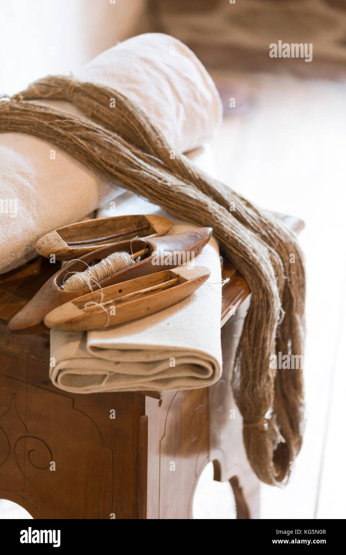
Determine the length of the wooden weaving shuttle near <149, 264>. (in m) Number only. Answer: 0.310
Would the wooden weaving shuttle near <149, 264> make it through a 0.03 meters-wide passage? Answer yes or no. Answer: No
